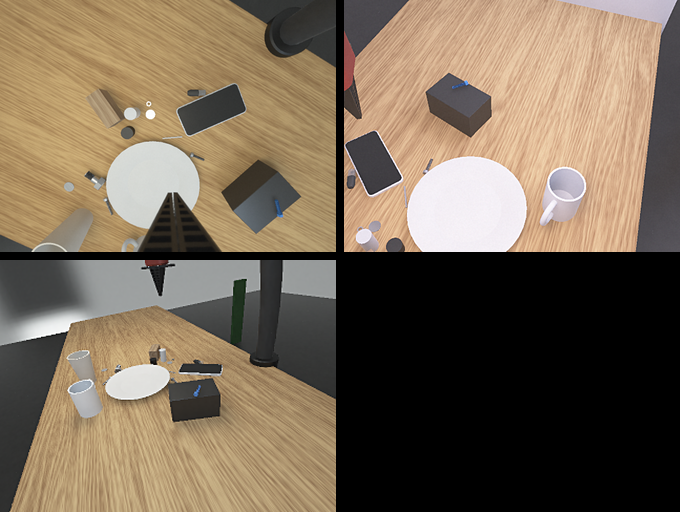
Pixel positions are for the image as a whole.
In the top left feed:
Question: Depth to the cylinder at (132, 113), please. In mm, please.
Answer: 300 millimeters

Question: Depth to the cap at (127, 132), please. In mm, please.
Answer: 329 millimeters

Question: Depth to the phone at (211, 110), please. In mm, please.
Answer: 339 millimeters

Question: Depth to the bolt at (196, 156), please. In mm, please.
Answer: 353 millimeters

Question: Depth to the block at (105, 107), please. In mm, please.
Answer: 303 millimeters

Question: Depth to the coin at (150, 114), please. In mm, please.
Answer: 345 millimeters

